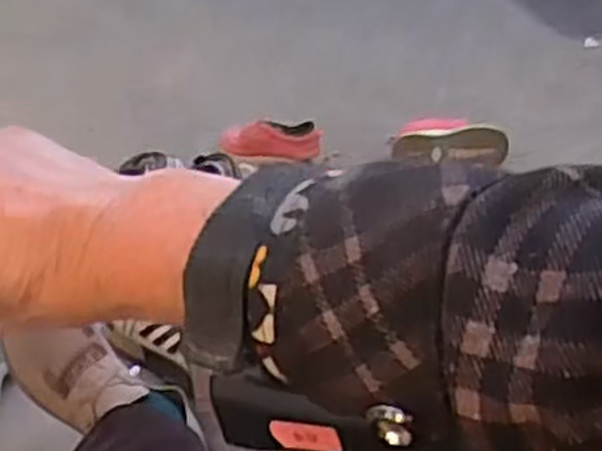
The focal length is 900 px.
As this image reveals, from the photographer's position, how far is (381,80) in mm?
1654

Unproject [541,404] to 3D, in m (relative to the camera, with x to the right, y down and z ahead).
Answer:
(0.048, 0.036, 0.187)

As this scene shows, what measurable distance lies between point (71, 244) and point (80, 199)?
0.02 metres

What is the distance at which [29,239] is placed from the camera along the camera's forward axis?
11.23 inches

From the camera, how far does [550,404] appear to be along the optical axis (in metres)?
0.19

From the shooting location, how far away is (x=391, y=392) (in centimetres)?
21.5

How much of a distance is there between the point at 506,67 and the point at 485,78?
0.06 meters

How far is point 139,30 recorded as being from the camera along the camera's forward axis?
1.86m

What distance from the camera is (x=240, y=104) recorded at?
1.60 m

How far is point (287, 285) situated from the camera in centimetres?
22.7

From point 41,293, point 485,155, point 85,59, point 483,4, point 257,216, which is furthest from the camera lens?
point 483,4

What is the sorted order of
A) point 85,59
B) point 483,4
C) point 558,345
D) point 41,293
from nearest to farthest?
point 558,345
point 41,293
point 85,59
point 483,4

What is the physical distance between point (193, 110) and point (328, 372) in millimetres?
1362

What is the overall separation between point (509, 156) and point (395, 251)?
1197 mm

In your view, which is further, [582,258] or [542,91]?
[542,91]

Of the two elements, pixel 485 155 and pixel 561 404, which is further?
pixel 485 155

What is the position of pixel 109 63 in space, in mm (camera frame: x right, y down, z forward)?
(-364, -308, 1701)

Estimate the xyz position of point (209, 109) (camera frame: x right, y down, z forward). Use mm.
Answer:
(-160, -202, 1568)

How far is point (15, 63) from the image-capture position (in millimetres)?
1673

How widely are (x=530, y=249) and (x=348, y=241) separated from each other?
46 millimetres

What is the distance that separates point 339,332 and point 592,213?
0.208ft

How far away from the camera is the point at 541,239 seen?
19.9cm
